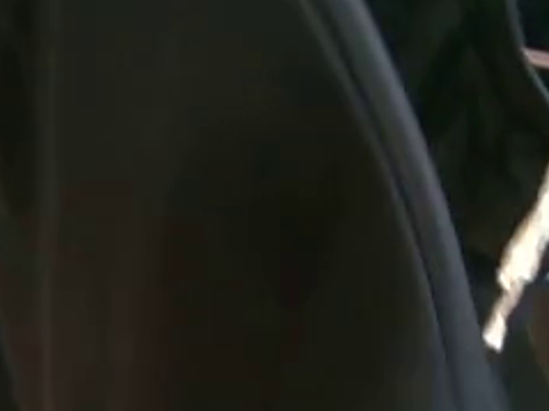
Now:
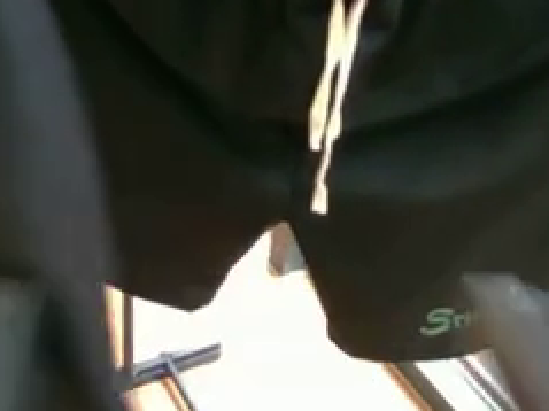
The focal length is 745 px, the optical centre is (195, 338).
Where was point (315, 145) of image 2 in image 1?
[505, 284]
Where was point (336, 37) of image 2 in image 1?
out of view
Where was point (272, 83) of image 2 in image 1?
[472, 215]
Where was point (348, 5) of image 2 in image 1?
out of view
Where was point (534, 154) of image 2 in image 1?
out of view
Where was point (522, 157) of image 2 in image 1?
out of view
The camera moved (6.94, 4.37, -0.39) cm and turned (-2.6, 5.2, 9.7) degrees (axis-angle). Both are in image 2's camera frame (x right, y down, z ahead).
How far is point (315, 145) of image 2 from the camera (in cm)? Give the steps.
Match in image 1: (505, 284)
Lens distortion: small
With the camera's turn undone = (505, 284) rotated by (2.6, -5.2, -9.7) degrees = (414, 208)
Parallax in x = 414 - 315 = 99 px
Pixels from centre = 414 - 195 = 219 px
Depth = (focal length · move right - pixels from centre · move ahead) / parallax = (745 · 6.94 - 219 · (-0.39)) / 99 = (5170.3 - (-85.41)) / 99 = 5255.71 / 99 = 53.1 cm
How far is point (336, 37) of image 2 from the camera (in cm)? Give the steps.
Match in image 1: out of view, so can't triangulate
Depth ≈ 46.4 cm
